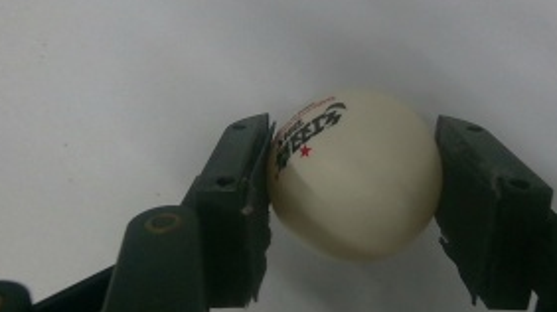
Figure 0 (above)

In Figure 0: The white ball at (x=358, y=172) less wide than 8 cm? yes
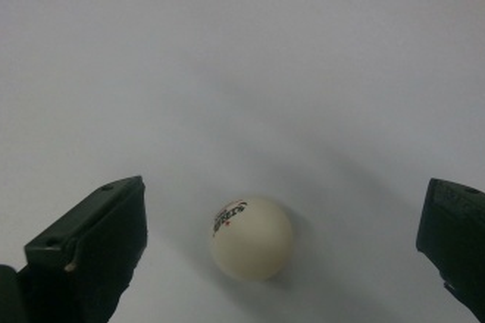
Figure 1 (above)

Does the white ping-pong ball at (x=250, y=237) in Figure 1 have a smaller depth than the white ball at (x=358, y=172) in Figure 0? no
